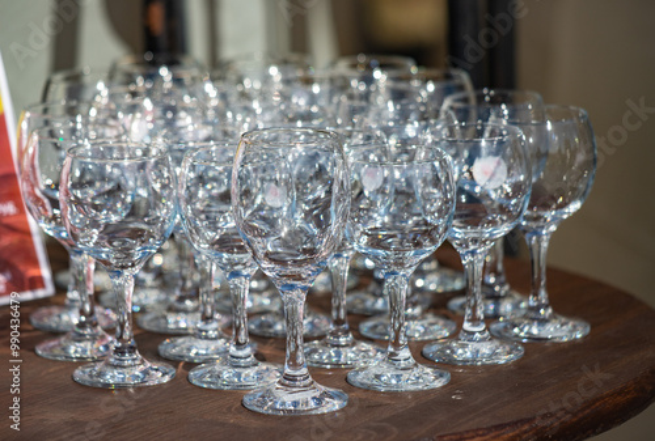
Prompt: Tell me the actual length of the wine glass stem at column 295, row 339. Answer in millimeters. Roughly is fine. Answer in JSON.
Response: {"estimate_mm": 58}

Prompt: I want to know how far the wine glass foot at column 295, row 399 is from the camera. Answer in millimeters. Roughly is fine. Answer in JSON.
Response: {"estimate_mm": 976}

